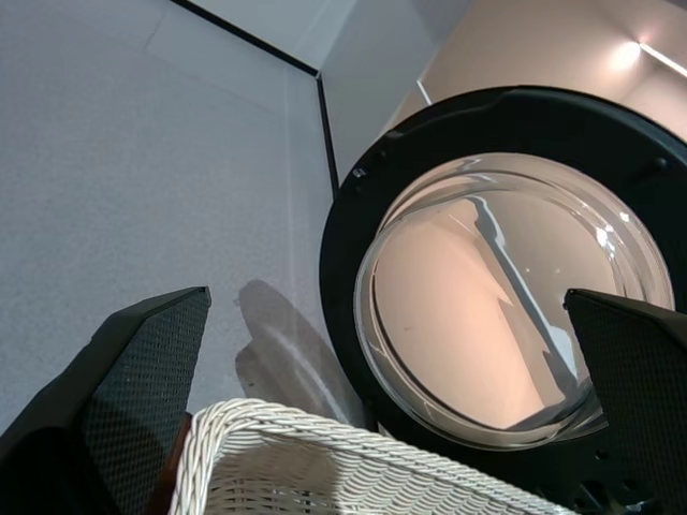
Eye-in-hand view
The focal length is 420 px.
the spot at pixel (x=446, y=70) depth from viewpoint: 38.5in
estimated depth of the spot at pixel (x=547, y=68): 37.8in
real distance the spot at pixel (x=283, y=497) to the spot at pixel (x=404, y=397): 7.6in
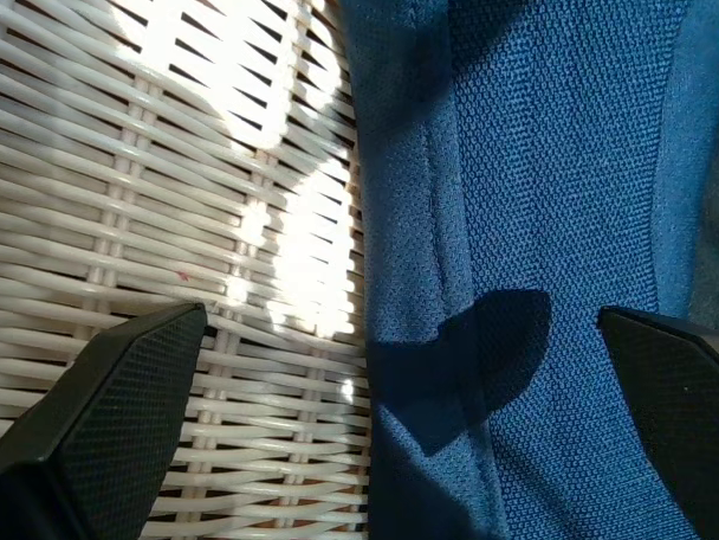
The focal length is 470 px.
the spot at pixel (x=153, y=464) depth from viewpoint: 3.2in
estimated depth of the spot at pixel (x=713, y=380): 2.9in
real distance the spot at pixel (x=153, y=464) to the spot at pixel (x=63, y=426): 1.0in
